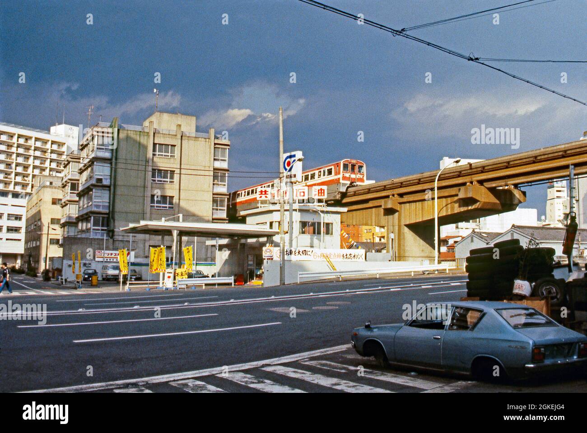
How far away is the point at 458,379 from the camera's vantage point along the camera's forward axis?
8.89m

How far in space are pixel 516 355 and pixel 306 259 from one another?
1448 inches

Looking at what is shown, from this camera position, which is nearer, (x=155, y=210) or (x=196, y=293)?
(x=196, y=293)

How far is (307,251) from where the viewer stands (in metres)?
44.7

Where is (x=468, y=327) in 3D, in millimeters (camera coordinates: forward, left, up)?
(8758, -2878, -1831)

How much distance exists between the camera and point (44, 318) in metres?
16.5

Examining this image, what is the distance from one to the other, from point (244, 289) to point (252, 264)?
22.8 m

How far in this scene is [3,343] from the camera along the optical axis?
11961 millimetres

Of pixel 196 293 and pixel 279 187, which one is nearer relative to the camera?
pixel 196 293

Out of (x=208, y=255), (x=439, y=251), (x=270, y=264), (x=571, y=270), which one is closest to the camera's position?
(x=571, y=270)

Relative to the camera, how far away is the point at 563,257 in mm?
48938

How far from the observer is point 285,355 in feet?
37.8

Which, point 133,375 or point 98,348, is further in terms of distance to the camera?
point 98,348

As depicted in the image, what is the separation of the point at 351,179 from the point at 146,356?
52205mm

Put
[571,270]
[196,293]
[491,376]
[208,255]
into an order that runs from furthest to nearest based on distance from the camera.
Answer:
[208,255] > [196,293] > [571,270] > [491,376]

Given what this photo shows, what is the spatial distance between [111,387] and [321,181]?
57.1m

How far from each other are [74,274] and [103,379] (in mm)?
47837

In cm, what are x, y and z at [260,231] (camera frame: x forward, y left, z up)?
(4988, 307, -137)

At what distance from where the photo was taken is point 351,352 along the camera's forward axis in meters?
11.9

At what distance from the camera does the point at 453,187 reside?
160 feet

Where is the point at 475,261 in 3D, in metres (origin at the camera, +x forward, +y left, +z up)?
(13.81, -4.72, -1.17)

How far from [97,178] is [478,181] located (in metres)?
49.8

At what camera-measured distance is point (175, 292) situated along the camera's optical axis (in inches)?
1324
